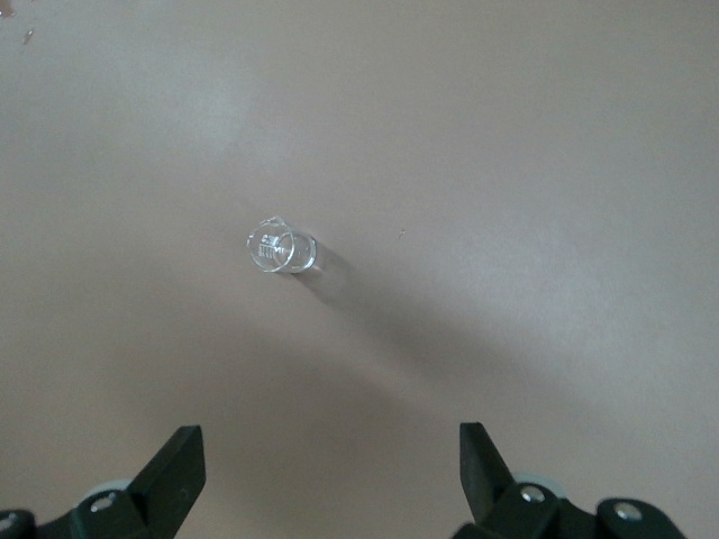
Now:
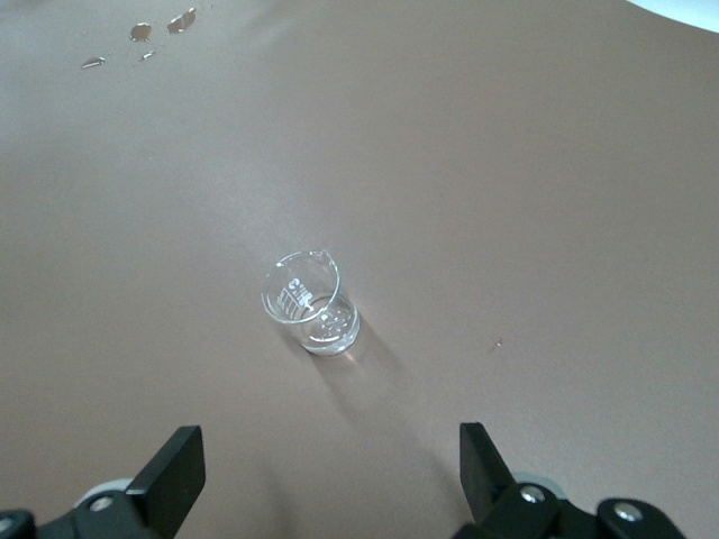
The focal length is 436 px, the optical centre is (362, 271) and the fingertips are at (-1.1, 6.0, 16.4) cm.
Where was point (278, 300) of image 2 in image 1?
[259, 253]
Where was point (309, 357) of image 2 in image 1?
[292, 276]
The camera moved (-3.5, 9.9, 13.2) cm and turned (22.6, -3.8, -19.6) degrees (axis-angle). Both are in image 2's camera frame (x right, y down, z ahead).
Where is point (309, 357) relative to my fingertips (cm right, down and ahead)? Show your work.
Match in image 1: (292, 276)
Lens distortion: small
Without the rotation = (292, 276) rotated by (-22.6, 3.8, 19.6) degrees = (289, 432)
Parallax in y = 432 - 357 = 75 px
Pixels from centre = 432 - 271 = 161 px
Depth = (focal length * move down - pixels from centre * move ahead) / parallax = (436 * 9.9 - 161 * 13.2) / 75 = (4316.4 - 2125.2) / 75 = 2191.2 / 75 = 29.2 cm
Right of the camera = (x - centre x) * depth / focal length = (309 - 362) * 29.2 / 436 = -3.5 cm
Down from the camera = (y - centre y) * depth / focal length = (357 - 271) * 29.2 / 436 = 5.8 cm
Offset = (right, down, depth) - fingertips = (-3.5, 5.8, 29.2) - (-1.1, 6.0, 16.4) = (-2.4, -0.2, 12.8) cm
Is that point where the fingertips would close? no
